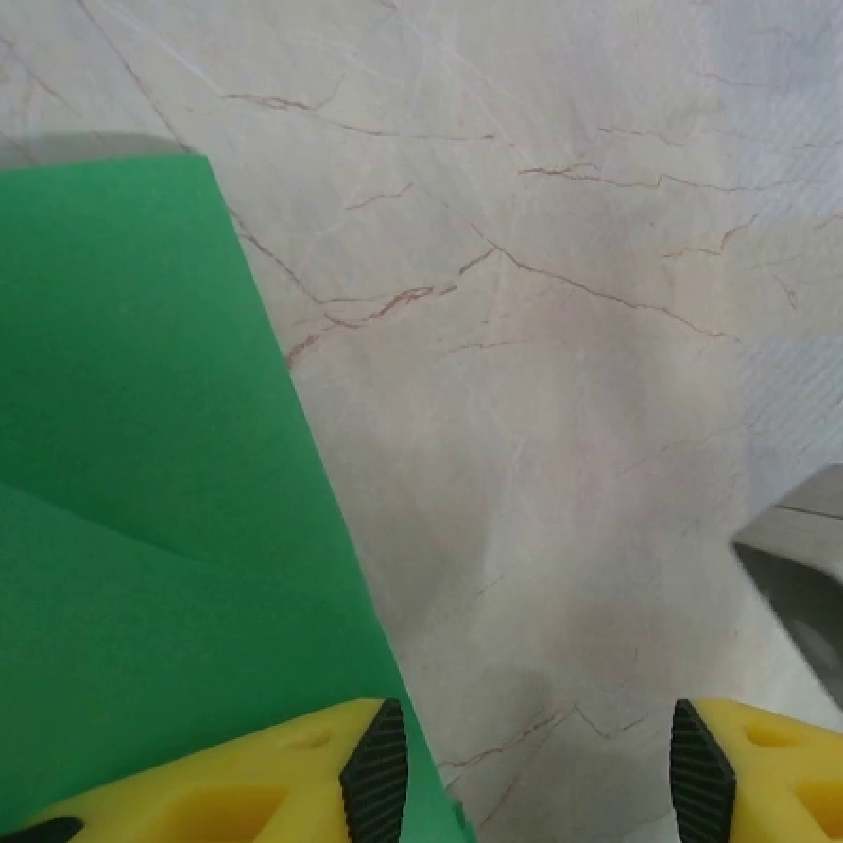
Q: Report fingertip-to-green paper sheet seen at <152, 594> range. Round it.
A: 2 in
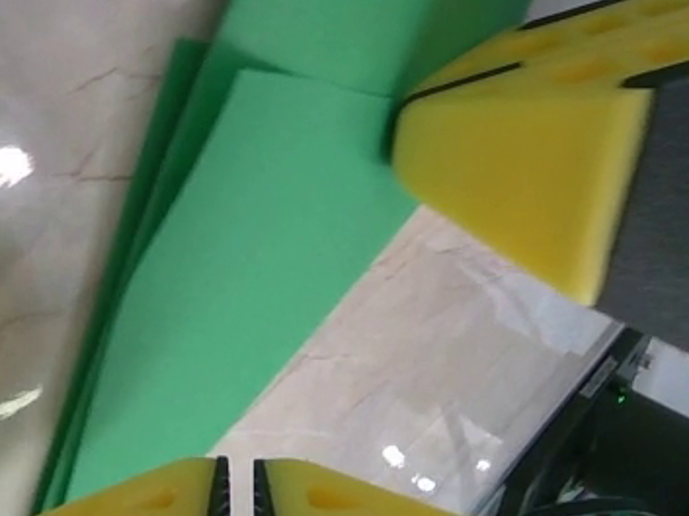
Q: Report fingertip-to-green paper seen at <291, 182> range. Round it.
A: 2 in
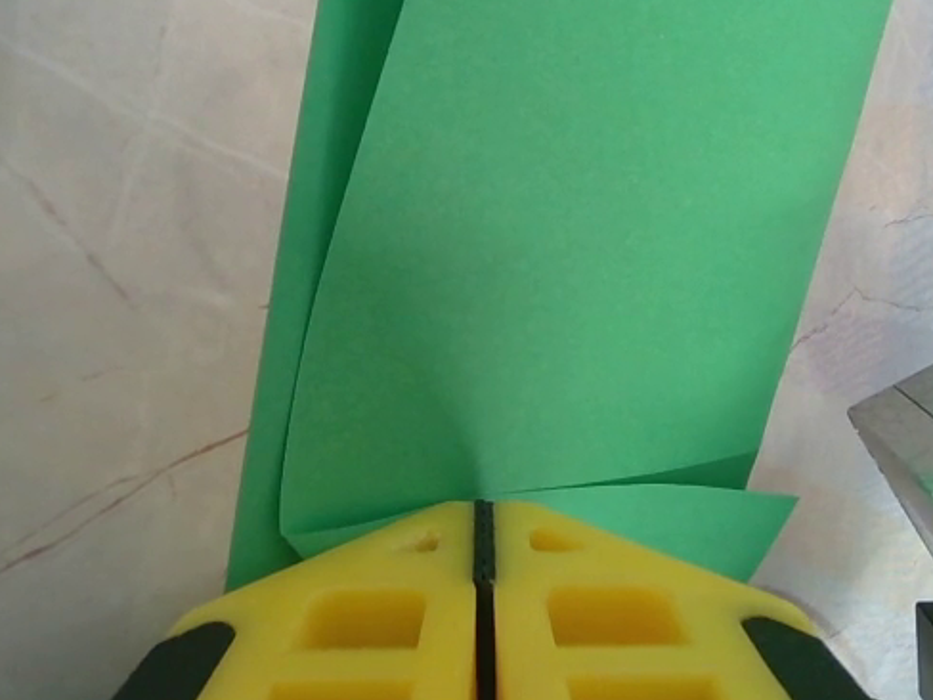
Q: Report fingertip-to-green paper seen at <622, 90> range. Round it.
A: 2 in
